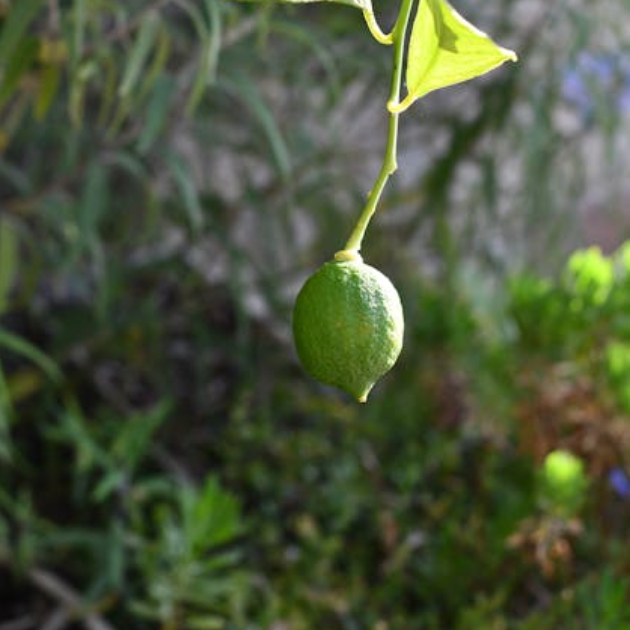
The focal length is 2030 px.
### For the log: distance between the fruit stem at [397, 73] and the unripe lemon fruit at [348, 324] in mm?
88 mm.

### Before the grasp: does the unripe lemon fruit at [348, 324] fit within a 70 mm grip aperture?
Yes.

